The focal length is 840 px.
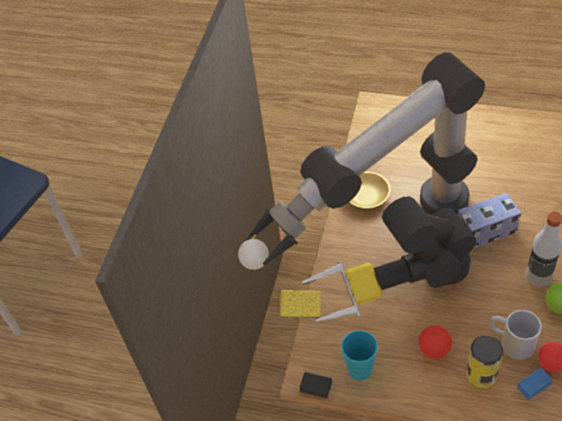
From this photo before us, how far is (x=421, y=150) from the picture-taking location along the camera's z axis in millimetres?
2026

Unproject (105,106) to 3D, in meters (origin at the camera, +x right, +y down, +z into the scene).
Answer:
(-0.791, -0.470, 3.814)

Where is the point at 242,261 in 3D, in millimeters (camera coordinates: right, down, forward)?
(-83, 112, 1838)

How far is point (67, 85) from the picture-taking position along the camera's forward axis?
3.924 m

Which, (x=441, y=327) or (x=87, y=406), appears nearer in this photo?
(x=441, y=327)

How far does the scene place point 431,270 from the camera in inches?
73.44

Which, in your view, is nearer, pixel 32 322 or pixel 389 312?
pixel 389 312

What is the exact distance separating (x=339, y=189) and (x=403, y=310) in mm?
370

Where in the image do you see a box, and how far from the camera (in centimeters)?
(491, 218), 200.9 centimeters

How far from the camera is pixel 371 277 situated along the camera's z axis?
187.2 centimetres

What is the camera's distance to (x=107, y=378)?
9.741ft

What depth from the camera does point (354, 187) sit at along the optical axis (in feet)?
5.937

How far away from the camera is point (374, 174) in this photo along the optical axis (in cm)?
219.4

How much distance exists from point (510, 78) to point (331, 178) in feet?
7.155

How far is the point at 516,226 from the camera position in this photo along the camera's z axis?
2.053 m

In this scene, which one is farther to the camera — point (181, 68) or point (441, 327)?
point (181, 68)

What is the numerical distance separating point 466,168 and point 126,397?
5.019 feet

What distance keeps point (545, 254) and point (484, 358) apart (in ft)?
0.975

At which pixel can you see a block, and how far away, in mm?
[534,383], 1803 mm
